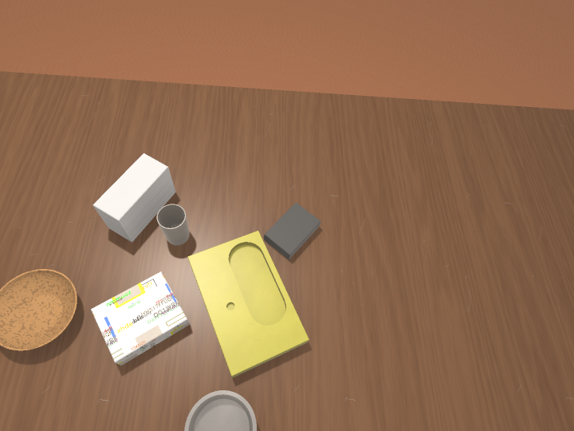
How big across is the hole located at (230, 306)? 9 millimeters
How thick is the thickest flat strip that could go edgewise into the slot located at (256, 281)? 40 millimeters
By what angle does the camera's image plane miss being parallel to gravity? 61 degrees
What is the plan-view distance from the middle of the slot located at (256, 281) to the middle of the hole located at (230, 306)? 38 millimeters
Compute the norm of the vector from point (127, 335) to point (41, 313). 103 millimeters
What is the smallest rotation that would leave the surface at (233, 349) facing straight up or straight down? 0 degrees
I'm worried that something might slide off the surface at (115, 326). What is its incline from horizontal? 0 degrees
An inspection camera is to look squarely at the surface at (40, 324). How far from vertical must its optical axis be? 0 degrees
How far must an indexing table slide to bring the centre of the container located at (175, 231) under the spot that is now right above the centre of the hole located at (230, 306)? 111 millimeters
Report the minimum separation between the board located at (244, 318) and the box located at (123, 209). 69 millimeters
